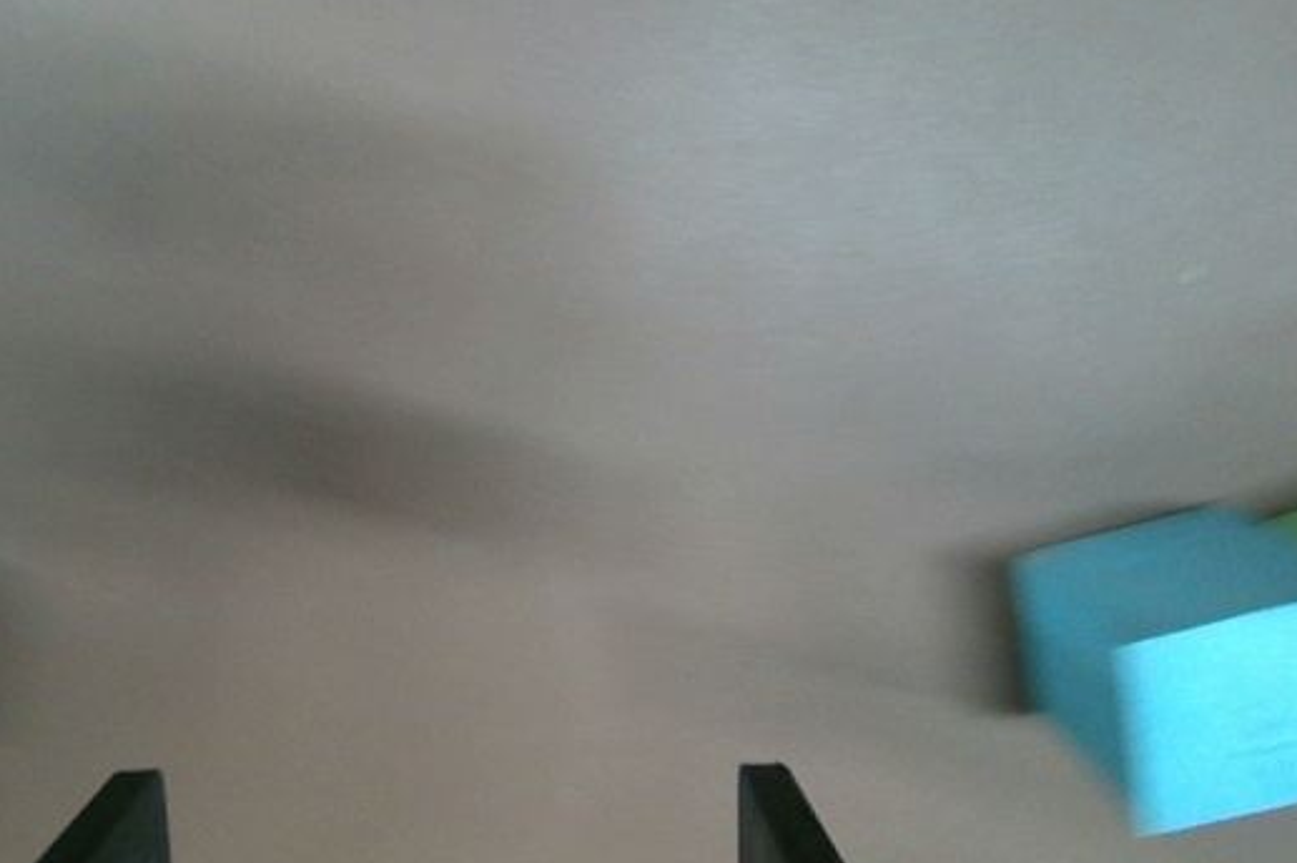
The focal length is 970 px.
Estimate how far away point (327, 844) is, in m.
0.325
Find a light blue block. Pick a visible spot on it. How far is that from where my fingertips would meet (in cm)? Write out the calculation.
Where the fingertips would meet: pixel (456, 778), depth: about 16.4 cm
Light blue block: pixel (1170, 628), depth: about 24.9 cm
Forward = object depth - fingertip depth = 24.9 - 16.4 = 8.5 cm
Right of the fingertips: about 17.9 cm
Down from the fingertips: about -0.7 cm
Distance = sqrt(forward^2 + right^2 + down^2) = sqrt(8.5^2 + 17.9^2 + (-0.7)^2) = 19.8 cm
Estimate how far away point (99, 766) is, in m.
0.318
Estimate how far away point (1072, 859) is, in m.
0.325
